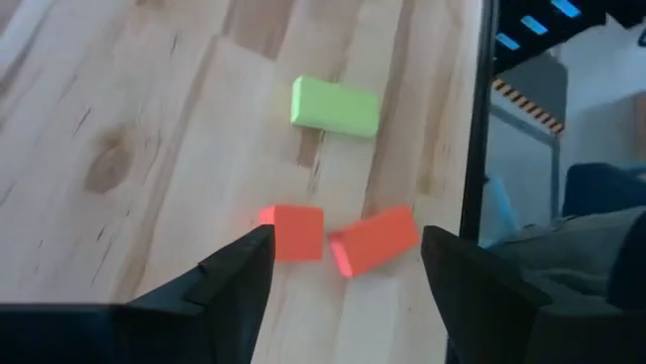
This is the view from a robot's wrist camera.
> Which way in the image, up or down, should the robot move the short bar at (375, 240) to put it at the yellow-green bar at (336, 106)? Format: JSON
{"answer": "up"}
> Does the yellow-green bar at (336, 106) span less than 70 millimetres in width? Format: JSON
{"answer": true}
